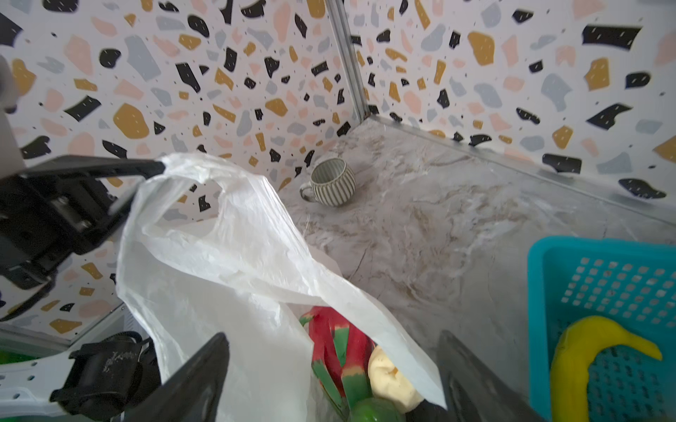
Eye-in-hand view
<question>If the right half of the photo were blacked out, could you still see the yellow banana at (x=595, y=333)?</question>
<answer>No.</answer>
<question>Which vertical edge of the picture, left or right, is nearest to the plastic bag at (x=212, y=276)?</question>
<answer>Left.</answer>
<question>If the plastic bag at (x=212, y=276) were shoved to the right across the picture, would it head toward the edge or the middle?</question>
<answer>The middle.</answer>
